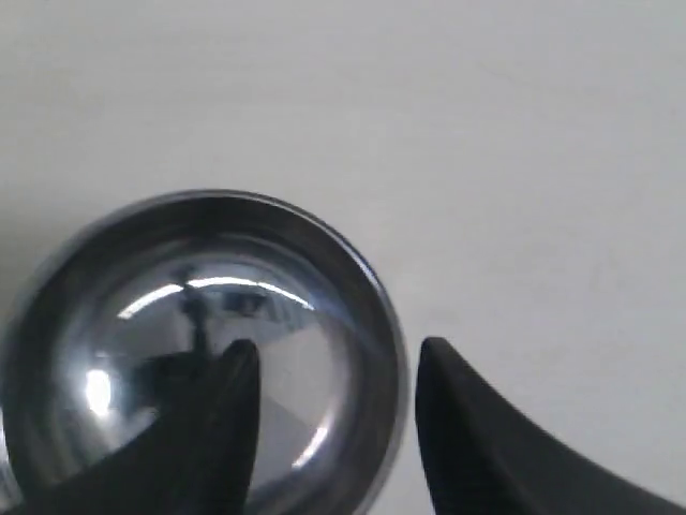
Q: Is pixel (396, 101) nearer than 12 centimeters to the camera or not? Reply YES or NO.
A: NO.
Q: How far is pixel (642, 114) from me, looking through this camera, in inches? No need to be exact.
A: Looks like 10 inches.
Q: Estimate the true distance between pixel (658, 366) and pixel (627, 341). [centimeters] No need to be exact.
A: approx 2 centimeters
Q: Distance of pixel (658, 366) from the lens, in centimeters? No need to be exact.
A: It's roughly 24 centimeters from the lens.
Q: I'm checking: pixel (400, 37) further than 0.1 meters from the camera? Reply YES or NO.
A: YES.
